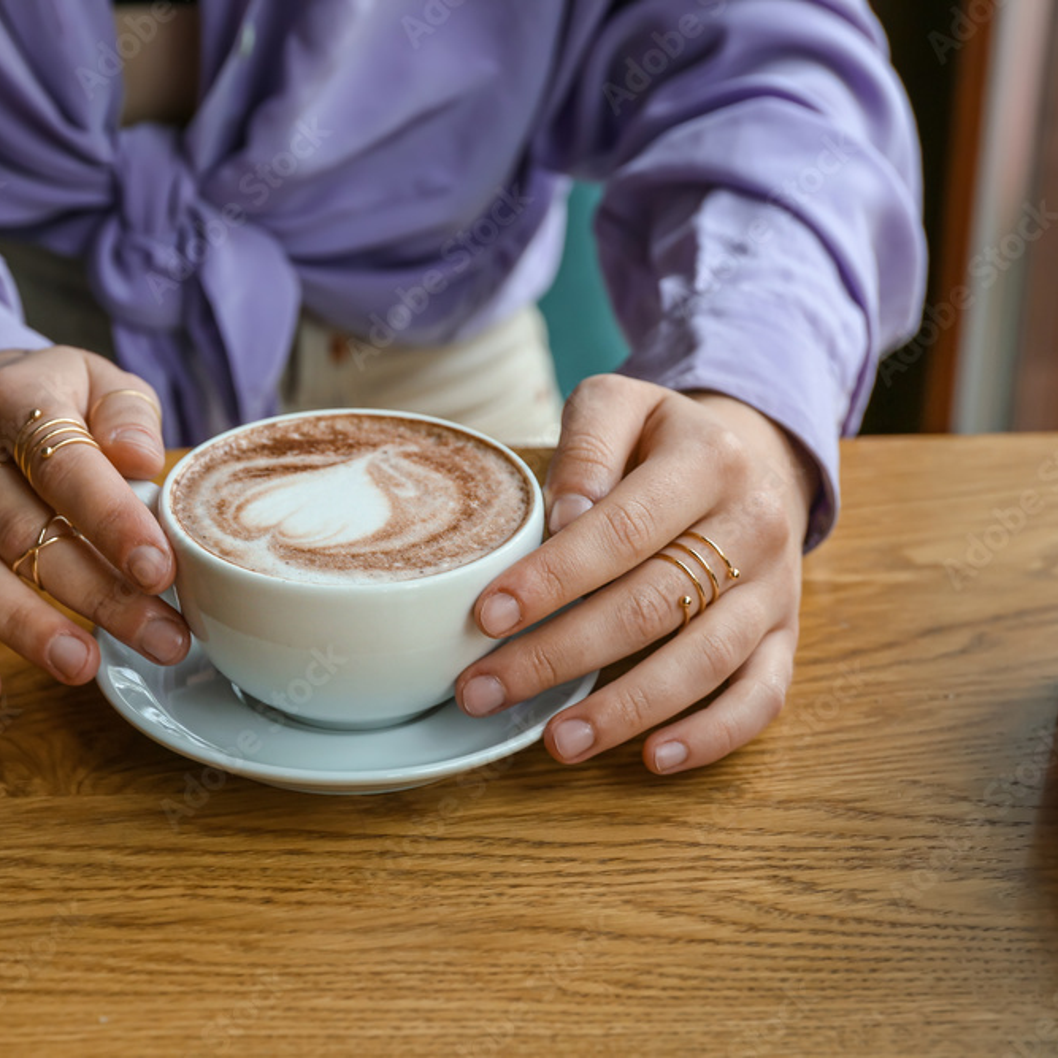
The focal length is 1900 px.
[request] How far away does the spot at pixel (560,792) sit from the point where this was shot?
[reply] 51.2 cm
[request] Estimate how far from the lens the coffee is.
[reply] 53.1 cm
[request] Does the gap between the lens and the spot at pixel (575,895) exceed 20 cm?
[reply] Yep
